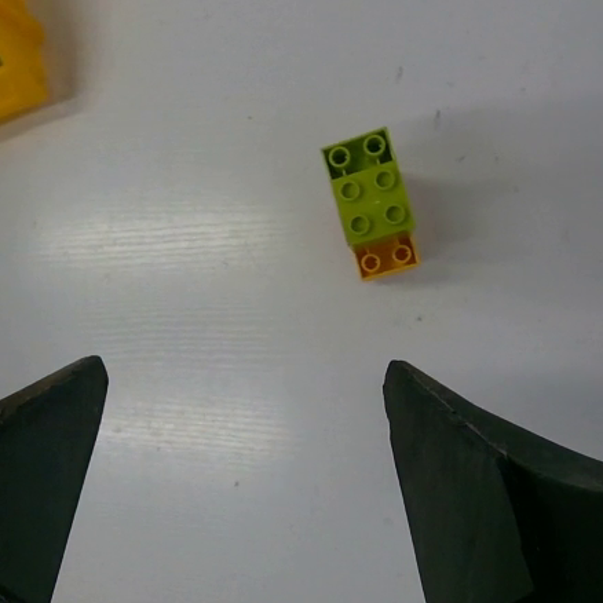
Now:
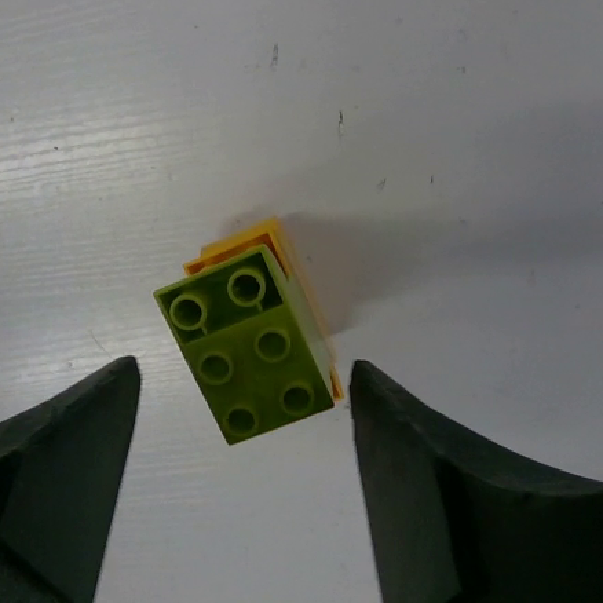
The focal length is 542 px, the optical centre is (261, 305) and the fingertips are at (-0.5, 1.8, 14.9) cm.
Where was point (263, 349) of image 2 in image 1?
[378, 182]
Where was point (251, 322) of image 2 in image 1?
[373, 167]
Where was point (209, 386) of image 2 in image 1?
[344, 201]
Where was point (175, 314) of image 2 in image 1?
[331, 158]
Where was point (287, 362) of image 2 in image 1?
[392, 189]
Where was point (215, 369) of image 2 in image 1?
[349, 192]
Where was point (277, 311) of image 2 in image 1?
[388, 164]
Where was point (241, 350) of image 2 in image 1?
[366, 181]
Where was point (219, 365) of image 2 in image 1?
[352, 189]
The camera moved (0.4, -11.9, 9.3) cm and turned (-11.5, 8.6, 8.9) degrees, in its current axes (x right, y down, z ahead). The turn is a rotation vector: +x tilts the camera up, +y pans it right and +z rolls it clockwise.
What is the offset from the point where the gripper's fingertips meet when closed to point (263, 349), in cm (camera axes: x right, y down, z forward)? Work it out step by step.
In image 1: (378, 182)
Lens distortion: small
With the camera's turn undone = (378, 182) rotated by (11.5, -8.6, -8.9) degrees = (270, 53)
Shift in y = 53 - 349 = -296 px
Pixels from centre = 53 - 305 = -252 px
Depth = (focal length · move down - pixels from centre · move ahead) / shift = (542 · (-11.9) - (-252) · 9.3) / (-296) = (-6449.8 - (-2343.6)) / (-296) = -4106.2 / (-296) = 13.9 cm
Right of the camera = (x - centre x) · depth / focal length = (263 - 261) · 13.9 / 542 = 0.1 cm
Down from the camera = (y - centre y) · depth / focal length = (349 - 305) · 13.9 / 542 = 1.1 cm
Offset = (right, down, depth) - fingertips = (0.1, 1.1, 13.9) - (-0.5, 1.8, 14.9) = (0.6, -0.7, -1.0) cm
Between the fingers? maybe
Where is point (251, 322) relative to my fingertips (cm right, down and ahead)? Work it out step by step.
In image 1: (373, 167)
Lens distortion: small
With the camera's turn undone = (373, 167) rotated by (11.5, -8.6, -8.9) degrees = (263, 36)
Shift in y = 36 - 322 = -286 px
Pixels from centre = 36 - 305 = -269 px
Depth = (focal length · move down - pixels from centre · move ahead) / shift = (542 · (-11.9) - (-269) · 9.3) / (-286) = (-6449.8 - (-2501.7)) / (-286) = -3948.1 / (-286) = 13.8 cm
Right of the camera = (x - centre x) · depth / focal length = (251 - 261) · 13.8 / 542 = -0.3 cm
Down from the camera = (y - centre y) · depth / focal length = (322 - 305) · 13.8 / 542 = 0.4 cm
Offset = (right, down, depth) - fingertips = (-0.3, 0.4, 13.8) - (-0.5, 1.8, 14.9) = (0.2, -1.4, -1.1) cm
Between the fingers? maybe
